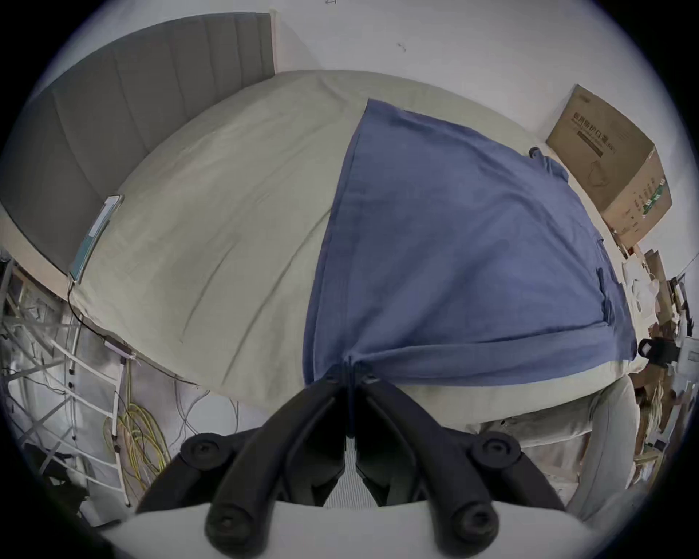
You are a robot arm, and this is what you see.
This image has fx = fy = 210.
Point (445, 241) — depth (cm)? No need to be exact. About 19 centimetres.
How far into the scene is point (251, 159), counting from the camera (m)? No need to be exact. About 0.22 metres.
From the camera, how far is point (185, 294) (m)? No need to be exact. About 0.14 metres.
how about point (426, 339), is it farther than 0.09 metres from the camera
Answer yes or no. Yes.
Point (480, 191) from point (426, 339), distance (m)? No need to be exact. About 0.21 metres.
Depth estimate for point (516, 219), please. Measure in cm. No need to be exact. About 21 centimetres.
